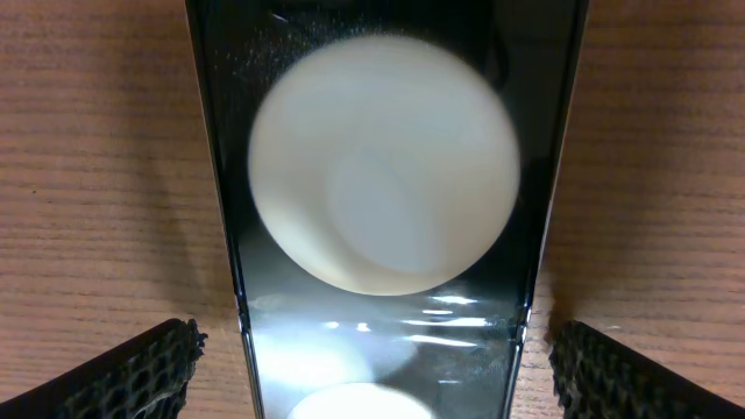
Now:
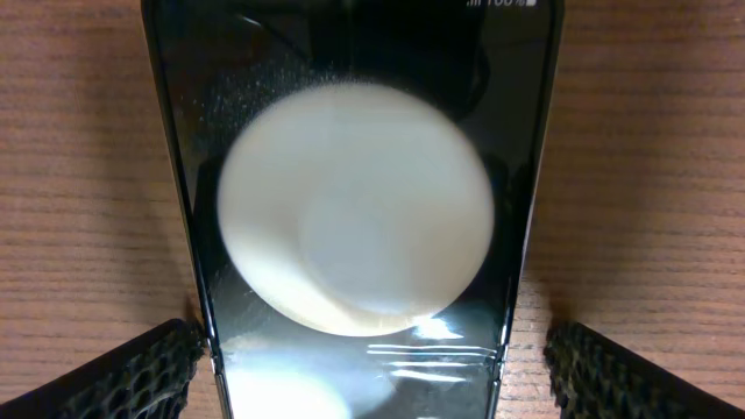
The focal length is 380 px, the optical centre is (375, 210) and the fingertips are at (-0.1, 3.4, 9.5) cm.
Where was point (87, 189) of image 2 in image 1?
[124, 148]
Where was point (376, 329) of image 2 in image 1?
[399, 289]
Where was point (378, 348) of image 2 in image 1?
[401, 309]
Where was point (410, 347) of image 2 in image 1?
[432, 309]
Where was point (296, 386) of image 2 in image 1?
[319, 346]
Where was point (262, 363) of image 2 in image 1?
[288, 323]
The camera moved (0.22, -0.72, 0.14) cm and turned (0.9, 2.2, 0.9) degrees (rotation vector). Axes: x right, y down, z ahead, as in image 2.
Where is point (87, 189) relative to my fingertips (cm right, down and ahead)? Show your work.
In image 1: (124, 148)
Lens distortion: small
Corrected for the turn = (124, 148) rotated by (-0.9, -2.2, -0.9) degrees = (102, 157)
Disparity in y = 157 − 189 = -32 px
Pixels from centre = 157 − 210 = -53 px
Depth = (focal length × move down − pixels from centre × move ahead) / disparity = (380 × (-0.72) − (-53) × 0.14) / (-32) = (-273.6 − (-7.42)) / (-32) = -266.18 / (-32) = 8.3 cm
Right of the camera = (x − centre x) × depth / focal length = (87 − 375) × 8.3 / 380 = -6.3 cm
Down from the camera = (y − centre y) × depth / focal length = (189 − 210) × 8.3 / 380 = -0.5 cm
From the fingertips = (right, down, depth) − fingertips = (-6.3, -0.5, 8.3) − (-0.1, 3.4, 9.5) = (-6.2, -3.9, -1.2) cm
Between the fingers? no
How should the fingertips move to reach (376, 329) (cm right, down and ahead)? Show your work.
In image 1: (399, 289)
Lens distortion: small
Corrected for the turn = (399, 289) rotated by (-0.9, -2.2, -0.9) degrees = (386, 295)
Disparity in y = 295 − 329 = -34 px
Pixels from centre = 295 − 210 = 85 px
Depth = (focal length × move down − pixels from centre × move ahead) / disparity = (380 × (-0.72) − 85 × 0.14) / (-34) = (-273.6 − 11.9) / (-34) = -285.5 / (-34) = 8.4 cm
Right of the camera = (x − centre x) × depth / focal length = (376 − 375) × 8.4 / 380 = 0.0 cm
Down from the camera = (y − centre y) × depth / focal length = (329 − 210) × 8.4 / 380 = 2.6 cm
From the fingertips = (right, down, depth) − fingertips = (0.0, 2.6, 8.4) − (-0.1, 3.4, 9.5) = (0.1, -0.8, -1.1) cm
Between the fingers? maybe
